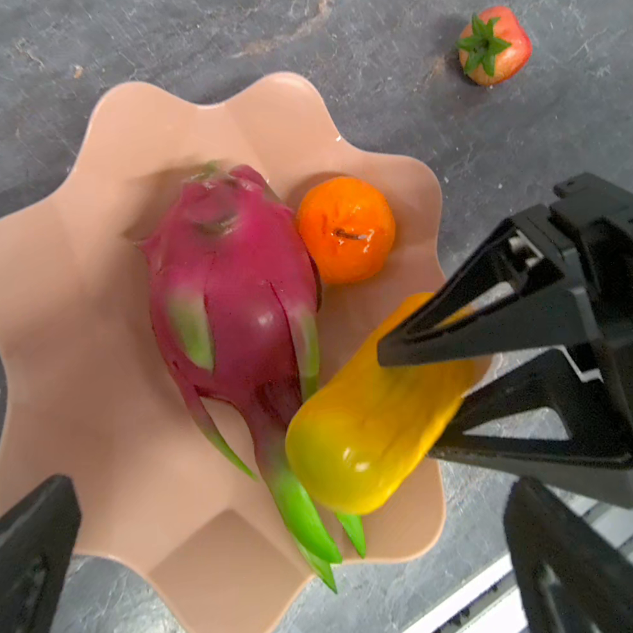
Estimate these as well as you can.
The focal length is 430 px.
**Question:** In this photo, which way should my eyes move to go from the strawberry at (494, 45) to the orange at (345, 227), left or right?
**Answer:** Left.

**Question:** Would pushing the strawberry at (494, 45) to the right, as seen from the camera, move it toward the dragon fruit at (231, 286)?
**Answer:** No.

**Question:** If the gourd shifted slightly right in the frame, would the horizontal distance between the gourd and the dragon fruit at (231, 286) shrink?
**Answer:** No.

